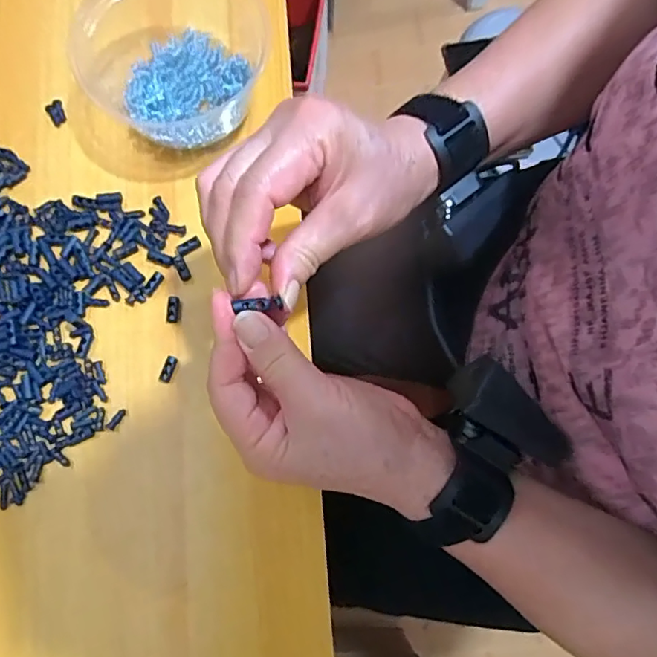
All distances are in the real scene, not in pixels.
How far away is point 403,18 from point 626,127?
976mm

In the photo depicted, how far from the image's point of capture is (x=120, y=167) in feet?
1.402

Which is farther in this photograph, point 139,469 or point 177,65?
point 177,65

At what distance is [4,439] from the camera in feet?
1.169

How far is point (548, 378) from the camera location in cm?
32.6

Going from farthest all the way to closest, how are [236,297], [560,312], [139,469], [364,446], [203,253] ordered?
[203,253], [139,469], [560,312], [236,297], [364,446]

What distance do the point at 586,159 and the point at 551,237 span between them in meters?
0.057

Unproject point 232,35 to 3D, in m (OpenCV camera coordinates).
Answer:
(-0.078, -0.234, 0.466)

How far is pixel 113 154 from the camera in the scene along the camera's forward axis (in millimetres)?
430

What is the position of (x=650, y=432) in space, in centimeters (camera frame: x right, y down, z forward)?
(14.2, 4.7, 23.2)

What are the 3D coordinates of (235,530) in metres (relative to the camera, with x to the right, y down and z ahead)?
(-0.063, 0.138, 0.340)

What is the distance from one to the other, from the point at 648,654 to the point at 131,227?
421 millimetres

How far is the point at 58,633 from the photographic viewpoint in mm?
314

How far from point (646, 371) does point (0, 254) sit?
0.424 m

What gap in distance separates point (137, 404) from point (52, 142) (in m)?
0.225

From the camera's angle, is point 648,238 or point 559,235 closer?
point 648,238

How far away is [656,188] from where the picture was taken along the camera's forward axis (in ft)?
0.813

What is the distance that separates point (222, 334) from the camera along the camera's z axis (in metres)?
0.259

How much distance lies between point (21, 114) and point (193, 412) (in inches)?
11.03

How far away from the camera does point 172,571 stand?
332mm

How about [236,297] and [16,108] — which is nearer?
[236,297]

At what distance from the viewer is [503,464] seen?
0.895 feet

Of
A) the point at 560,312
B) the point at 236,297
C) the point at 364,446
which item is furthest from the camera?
the point at 560,312
